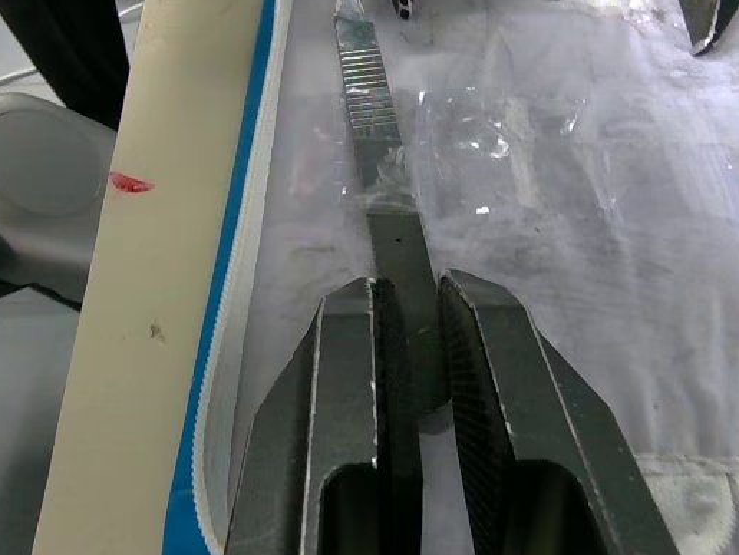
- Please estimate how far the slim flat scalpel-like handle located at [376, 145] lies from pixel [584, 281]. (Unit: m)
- Roughly 0.053 metres.
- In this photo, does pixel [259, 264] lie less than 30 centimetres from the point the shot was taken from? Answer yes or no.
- yes
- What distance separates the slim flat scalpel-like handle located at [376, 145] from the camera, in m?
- Somewhere near 0.126 metres.
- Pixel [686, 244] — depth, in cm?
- About 11.5 centimetres from the camera.
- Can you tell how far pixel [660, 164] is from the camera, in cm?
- 12.4 centimetres.
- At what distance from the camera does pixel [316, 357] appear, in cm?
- 7.1 centimetres, roughly.
